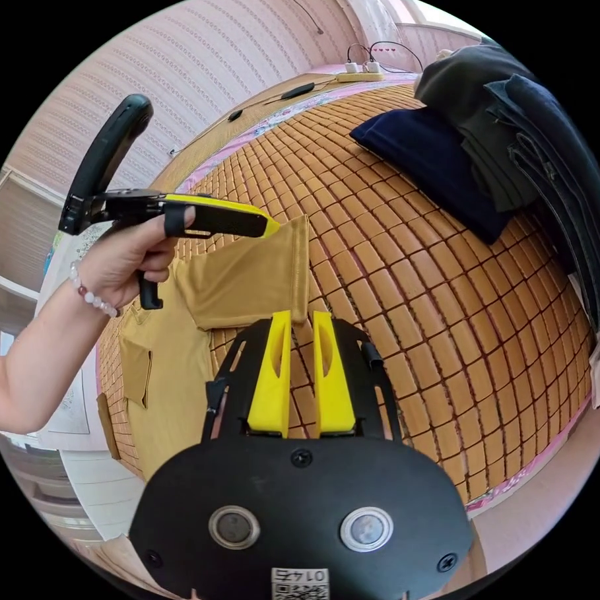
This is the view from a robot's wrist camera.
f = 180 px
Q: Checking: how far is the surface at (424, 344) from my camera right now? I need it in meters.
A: 0.139 meters
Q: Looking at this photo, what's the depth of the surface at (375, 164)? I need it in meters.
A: 0.217 meters
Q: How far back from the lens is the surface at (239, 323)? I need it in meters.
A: 0.225 meters
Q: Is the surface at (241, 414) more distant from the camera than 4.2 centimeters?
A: Yes
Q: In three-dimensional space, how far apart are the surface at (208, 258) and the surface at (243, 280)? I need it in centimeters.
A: 11.2 centimeters
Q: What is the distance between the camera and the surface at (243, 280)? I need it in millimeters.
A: 247 millimeters
